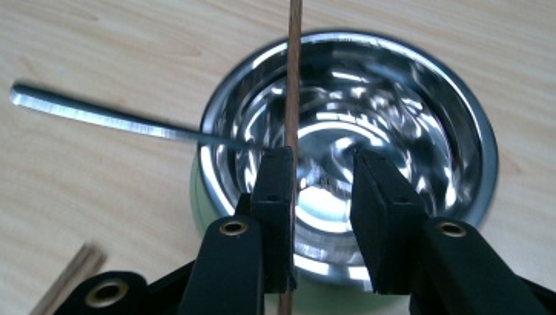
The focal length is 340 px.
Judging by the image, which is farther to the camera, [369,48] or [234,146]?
[369,48]

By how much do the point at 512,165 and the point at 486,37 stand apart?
0.11m

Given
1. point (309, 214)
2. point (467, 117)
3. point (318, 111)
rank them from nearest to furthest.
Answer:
1. point (467, 117)
2. point (309, 214)
3. point (318, 111)

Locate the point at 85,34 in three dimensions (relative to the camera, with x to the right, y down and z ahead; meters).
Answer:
(-0.153, -0.098, 0.275)

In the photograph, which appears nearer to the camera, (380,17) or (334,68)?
(334,68)

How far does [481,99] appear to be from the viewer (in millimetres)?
221

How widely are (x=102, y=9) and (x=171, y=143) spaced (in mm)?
154

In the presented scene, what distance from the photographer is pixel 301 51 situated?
18.7 cm

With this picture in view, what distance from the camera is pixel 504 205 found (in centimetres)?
18.5

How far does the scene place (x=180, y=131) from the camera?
150mm

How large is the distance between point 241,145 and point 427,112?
0.10 m

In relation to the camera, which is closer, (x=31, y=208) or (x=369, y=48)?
(x=369, y=48)

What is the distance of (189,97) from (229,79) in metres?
0.07

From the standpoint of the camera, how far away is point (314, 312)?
165mm

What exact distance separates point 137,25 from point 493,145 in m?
0.27

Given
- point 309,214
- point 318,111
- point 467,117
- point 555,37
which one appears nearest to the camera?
point 467,117

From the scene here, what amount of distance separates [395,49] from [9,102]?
0.26m

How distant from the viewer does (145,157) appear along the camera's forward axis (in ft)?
0.71

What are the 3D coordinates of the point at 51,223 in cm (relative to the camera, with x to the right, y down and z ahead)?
(-13.2, 3.9, 20.0)

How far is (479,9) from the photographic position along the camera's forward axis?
0.860 feet

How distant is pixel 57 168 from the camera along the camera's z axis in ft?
0.71

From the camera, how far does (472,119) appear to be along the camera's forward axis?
155 millimetres

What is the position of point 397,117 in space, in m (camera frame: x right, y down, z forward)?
(0.068, -0.023, 0.187)
